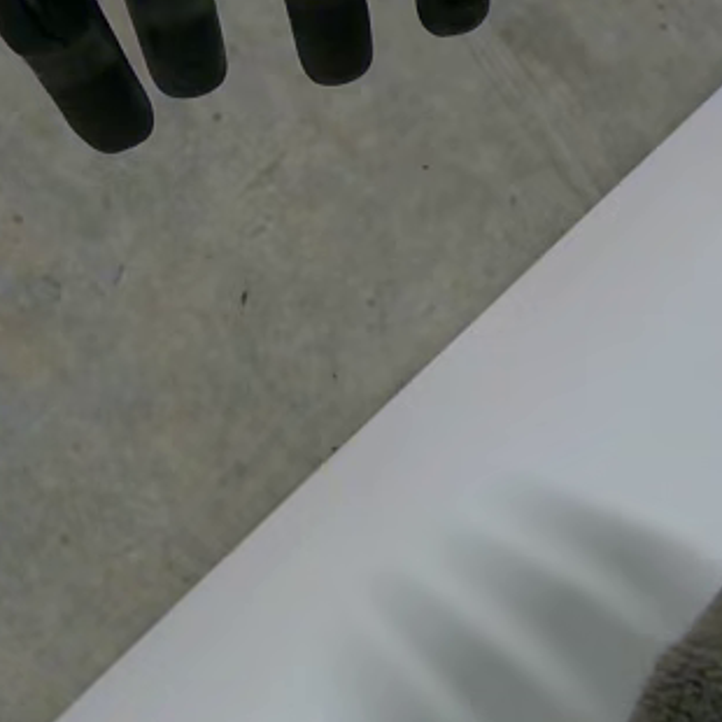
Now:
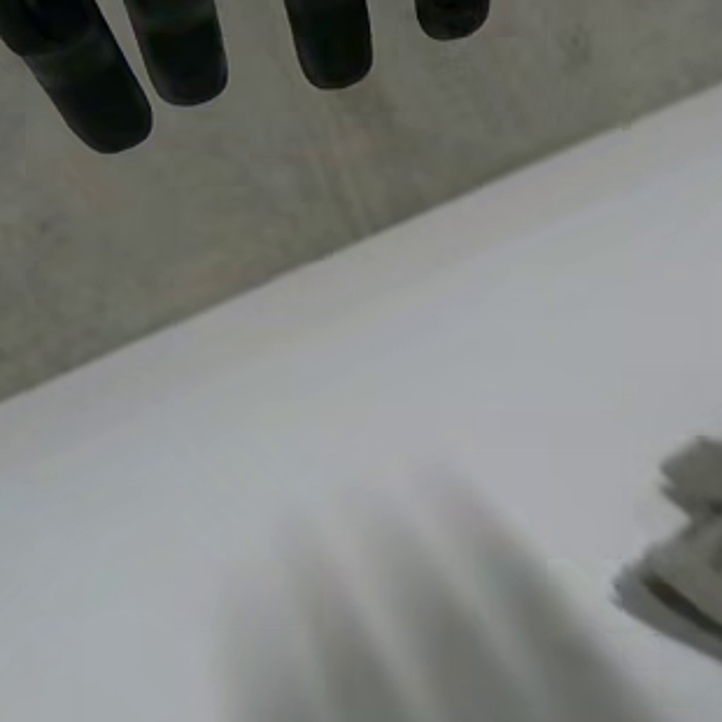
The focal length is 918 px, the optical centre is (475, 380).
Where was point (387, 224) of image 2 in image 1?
[615, 180]
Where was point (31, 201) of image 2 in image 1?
[225, 270]
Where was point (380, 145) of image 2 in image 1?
[582, 89]
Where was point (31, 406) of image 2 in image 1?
[305, 514]
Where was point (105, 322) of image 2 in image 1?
[345, 393]
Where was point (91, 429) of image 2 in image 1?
[428, 497]
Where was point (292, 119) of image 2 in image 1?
[481, 87]
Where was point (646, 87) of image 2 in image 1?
out of view
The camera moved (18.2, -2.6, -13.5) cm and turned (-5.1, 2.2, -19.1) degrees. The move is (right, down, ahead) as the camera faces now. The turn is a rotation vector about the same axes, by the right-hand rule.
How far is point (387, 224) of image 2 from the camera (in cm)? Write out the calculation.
Match in image 1: (615, 180)
Lens distortion: small
Without the rotation = (615, 180) rotated by (5.1, -2.2, 19.1) degrees = (654, 148)
Shift in x = 654 - 387 = 267 px
Pixels from centre = 654 - 475 = 179 px
Depth = (focal length * move right - pixels from centre * move ahead) / shift = (918 * 18.2 - 179 * (-13.5)) / 267 = (16707.6 - (-2416.5)) / 267 = 19124.1 / 267 = 71.6 cm
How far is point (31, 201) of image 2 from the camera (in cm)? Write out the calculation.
Match in image 1: (225, 270)
Lens distortion: small
Without the rotation = (225, 270) rotated by (5.1, -2.2, 19.1) degrees = (247, 101)
Shift in x = 247 - 31 = 216 px
Pixels from centre = 247 - 475 = -228 px
Depth = (focal length * move right - pixels from centre * move ahead) / shift = (918 * 18.2 - (-228) * (-13.5)) / 216 = (16707.6 - 3078) / 216 = 13629.6 / 216 = 63.1 cm
